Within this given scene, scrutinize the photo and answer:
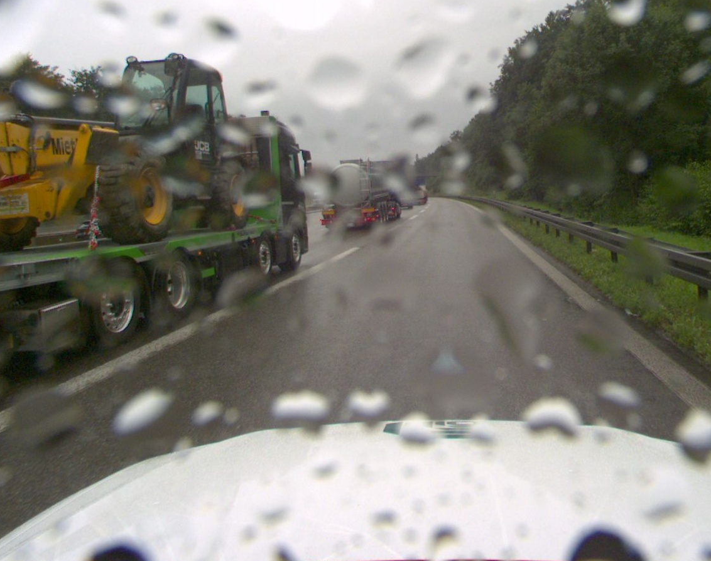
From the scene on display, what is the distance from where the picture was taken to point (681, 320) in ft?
18.3

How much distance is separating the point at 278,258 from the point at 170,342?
540 centimetres

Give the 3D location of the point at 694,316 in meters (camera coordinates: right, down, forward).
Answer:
(3.48, 0.37, 6.00)

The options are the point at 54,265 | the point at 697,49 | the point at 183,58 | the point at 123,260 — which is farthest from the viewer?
the point at 697,49

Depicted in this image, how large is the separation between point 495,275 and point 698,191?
10.5m

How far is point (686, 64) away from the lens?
23234 mm

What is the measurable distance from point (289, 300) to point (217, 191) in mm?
2172

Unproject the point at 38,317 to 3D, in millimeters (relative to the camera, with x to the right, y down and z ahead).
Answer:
(-2694, 273, 5719)

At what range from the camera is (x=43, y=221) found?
6787 mm

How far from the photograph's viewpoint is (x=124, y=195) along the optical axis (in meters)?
7.11

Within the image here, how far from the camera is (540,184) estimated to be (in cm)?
5504

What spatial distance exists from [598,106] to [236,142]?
72.3 feet

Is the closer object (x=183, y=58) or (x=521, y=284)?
(x=183, y=58)

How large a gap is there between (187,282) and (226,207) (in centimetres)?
199

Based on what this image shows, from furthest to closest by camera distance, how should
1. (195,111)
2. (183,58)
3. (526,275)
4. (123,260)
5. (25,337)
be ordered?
(526,275) > (195,111) > (183,58) > (123,260) > (25,337)

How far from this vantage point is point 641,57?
24.3 m

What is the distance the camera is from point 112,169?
7.02 m

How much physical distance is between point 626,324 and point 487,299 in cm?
202

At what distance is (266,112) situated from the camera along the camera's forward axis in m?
12.0

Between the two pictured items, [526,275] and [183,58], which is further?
[526,275]

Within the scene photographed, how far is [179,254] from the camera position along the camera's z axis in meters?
7.67

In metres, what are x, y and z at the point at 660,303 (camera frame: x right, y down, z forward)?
(3.57, 0.27, 6.85)
